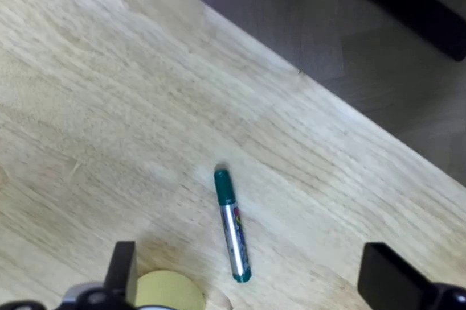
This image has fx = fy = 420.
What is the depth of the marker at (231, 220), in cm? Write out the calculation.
Physical size ≈ 12.1 cm
Edges: (220, 164), (243, 282)
Size in the image = √((243 − 220)² + (282 − 164)²) = 120 px
Distance = focal length × physical size ÷ size in the image = 420 × 12.1 ÷ 120 = 42.4 cm
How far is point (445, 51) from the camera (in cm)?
97.4
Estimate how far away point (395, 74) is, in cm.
100.8
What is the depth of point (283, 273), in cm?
43.8
